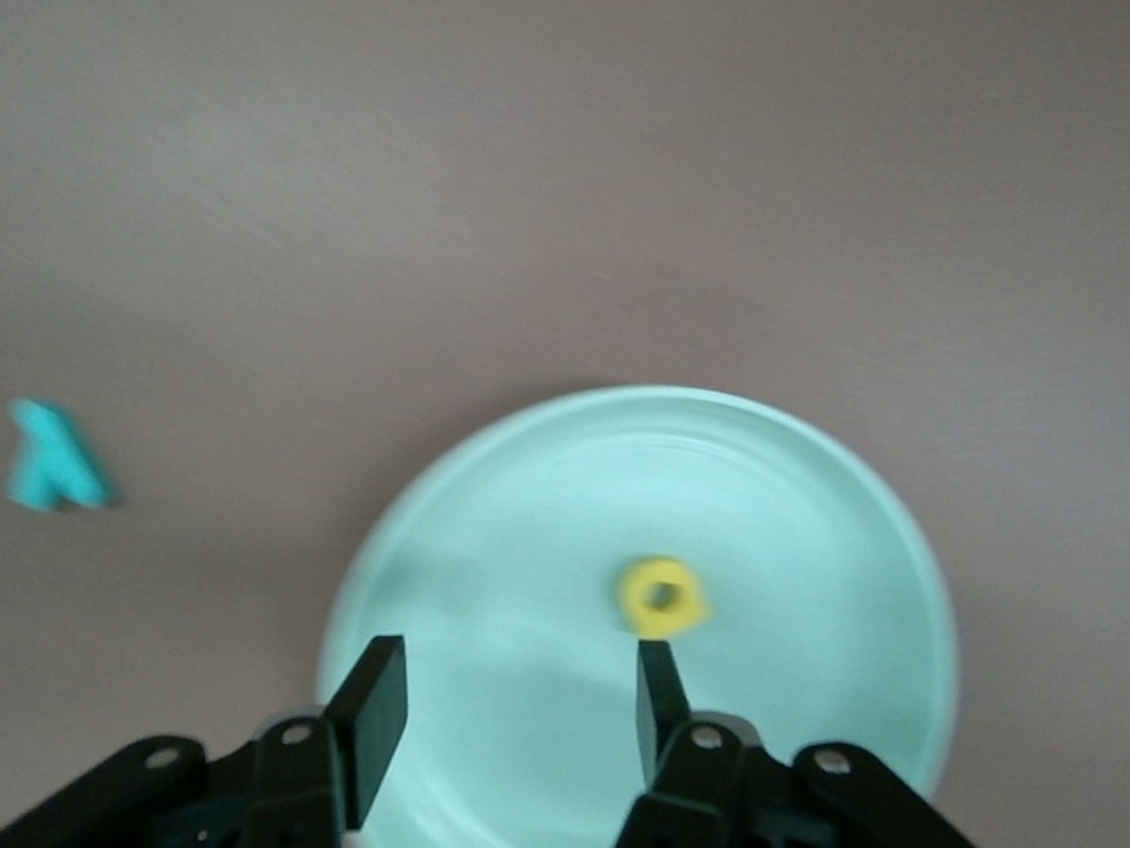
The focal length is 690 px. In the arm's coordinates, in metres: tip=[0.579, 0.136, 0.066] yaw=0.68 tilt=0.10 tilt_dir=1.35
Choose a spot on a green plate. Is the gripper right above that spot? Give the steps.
Green plate: pixel (497, 560)
Spot straight below the gripper: (520, 595)
Gap right in the image ~ -0.007 m
Gap up in the image ~ 0.012 m
Image right, in the arm's axes = (cos(yaw), sin(yaw)) = (cos(0.68), sin(0.68)) = (0.778, 0.629)
Image up, in the arm's axes = (-sin(yaw), cos(yaw)) = (-0.629, 0.778)
Move = gap right * image right + gap up * image up = -0.007 * (0.778, 0.629) + 0.012 * (-0.629, 0.778) = (-0.013, 0.005) m
Goal = tip + move = (0.579, 0.136) + (-0.013, 0.005) = (0.566, 0.141) m
Distance to move = sqrt((-0.013)**2 + 0.005**2) = 0.014 m
Lined up (within 0.02 m)? 0.014 < 0.02, so yes
